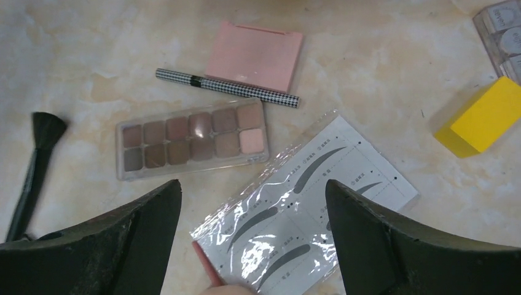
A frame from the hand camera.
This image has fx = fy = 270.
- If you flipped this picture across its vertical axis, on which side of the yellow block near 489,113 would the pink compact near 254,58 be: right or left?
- right
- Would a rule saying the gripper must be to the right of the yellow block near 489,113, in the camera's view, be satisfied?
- no
